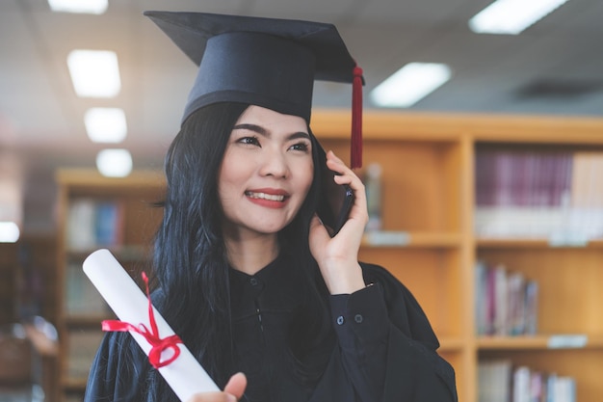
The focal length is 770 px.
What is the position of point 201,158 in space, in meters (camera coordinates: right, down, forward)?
(-0.18, -0.07, 1.36)

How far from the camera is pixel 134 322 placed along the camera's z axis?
47.3 inches

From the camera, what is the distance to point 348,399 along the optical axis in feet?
4.37

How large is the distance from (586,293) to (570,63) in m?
2.97

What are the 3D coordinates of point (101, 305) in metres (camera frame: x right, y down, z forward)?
(-1.34, 0.70, 5.15)

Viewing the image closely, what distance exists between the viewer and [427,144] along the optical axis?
345 centimetres

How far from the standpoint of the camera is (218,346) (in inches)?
53.5

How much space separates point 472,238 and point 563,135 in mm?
638

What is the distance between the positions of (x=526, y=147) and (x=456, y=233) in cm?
61

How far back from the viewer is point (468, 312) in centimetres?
324

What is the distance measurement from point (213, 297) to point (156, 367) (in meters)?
0.23

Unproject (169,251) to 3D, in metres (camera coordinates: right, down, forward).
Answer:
(-0.25, 0.09, 1.44)

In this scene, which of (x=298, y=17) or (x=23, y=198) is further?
(x=23, y=198)

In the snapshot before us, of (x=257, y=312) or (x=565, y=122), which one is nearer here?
(x=257, y=312)

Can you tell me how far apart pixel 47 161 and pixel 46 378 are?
18.8 ft

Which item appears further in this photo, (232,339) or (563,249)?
(563,249)

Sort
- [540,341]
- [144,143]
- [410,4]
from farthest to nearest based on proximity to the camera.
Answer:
[144,143] → [410,4] → [540,341]

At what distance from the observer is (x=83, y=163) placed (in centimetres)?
1161

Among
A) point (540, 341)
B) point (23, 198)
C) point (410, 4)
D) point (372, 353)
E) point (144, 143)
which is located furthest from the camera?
point (23, 198)

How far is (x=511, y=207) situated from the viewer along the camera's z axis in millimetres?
3422

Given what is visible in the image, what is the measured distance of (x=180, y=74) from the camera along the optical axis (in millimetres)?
6445

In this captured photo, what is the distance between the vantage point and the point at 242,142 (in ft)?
4.45

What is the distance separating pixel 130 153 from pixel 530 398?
810 cm
